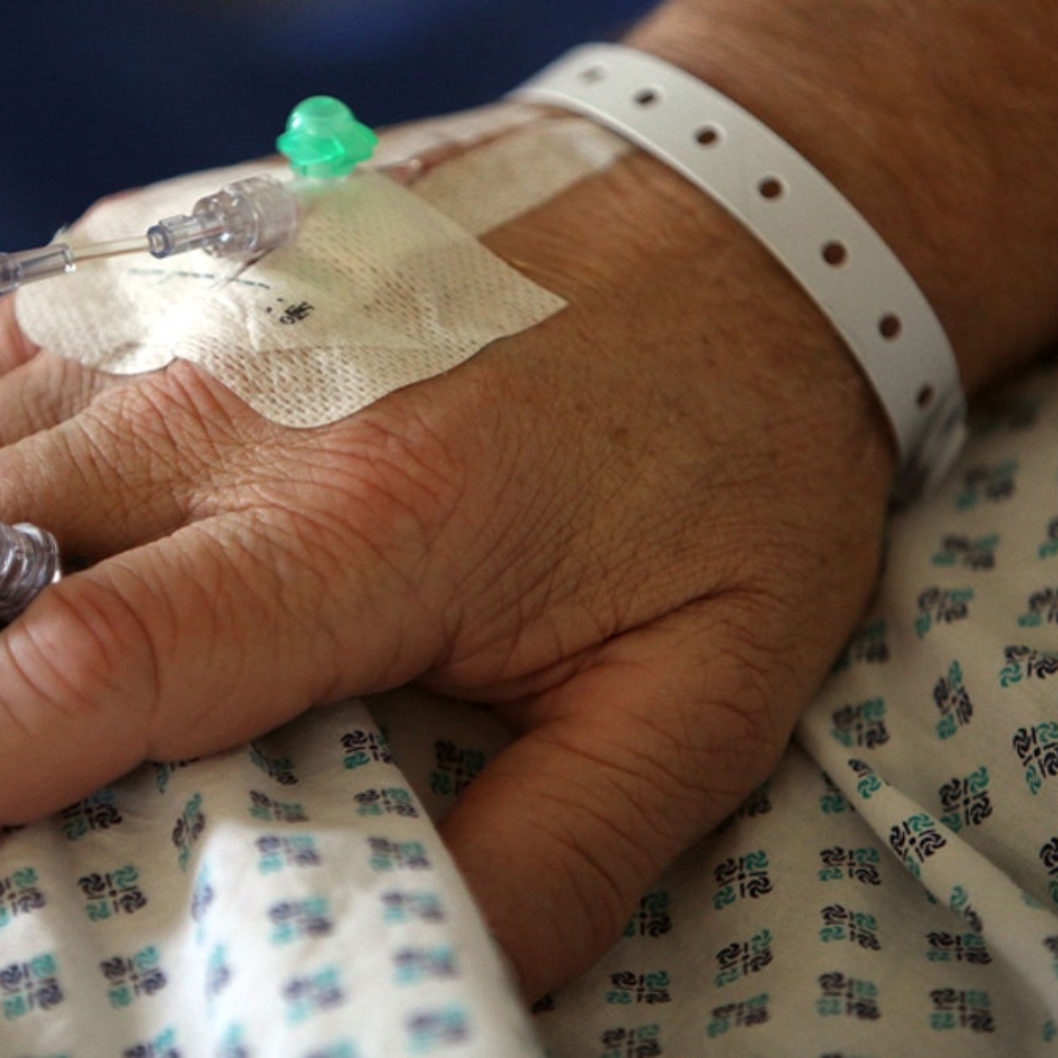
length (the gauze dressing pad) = 7.9 cm
